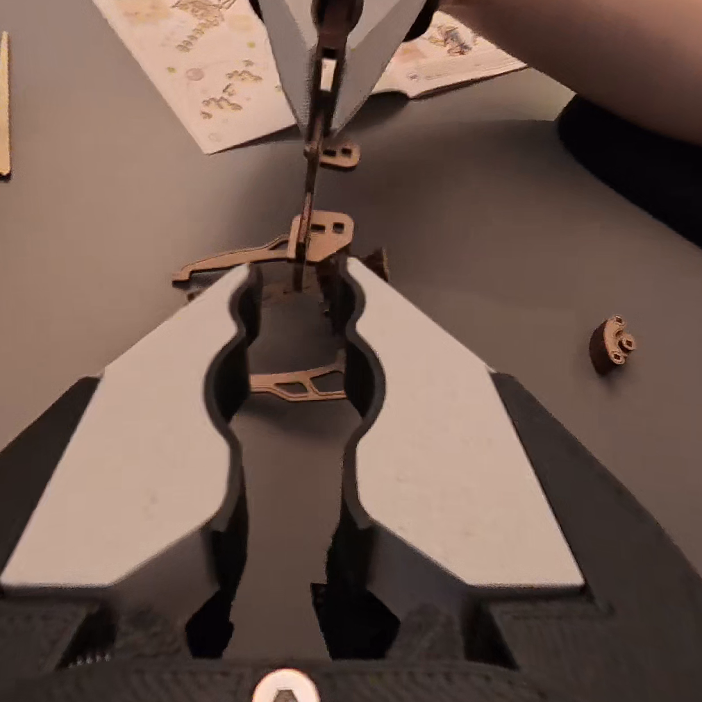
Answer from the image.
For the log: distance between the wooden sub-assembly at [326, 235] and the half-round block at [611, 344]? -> Approximately 7.3 in
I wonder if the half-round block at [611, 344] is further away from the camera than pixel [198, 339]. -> Yep
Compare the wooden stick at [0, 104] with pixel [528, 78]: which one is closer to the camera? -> The wooden stick at [0, 104]
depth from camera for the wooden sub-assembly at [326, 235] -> Approximately 6.4 in
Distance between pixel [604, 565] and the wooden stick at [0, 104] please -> Approximately 12.0 in
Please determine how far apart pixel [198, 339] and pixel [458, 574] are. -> Approximately 2.4 in
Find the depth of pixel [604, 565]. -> Approximately 2.8 in
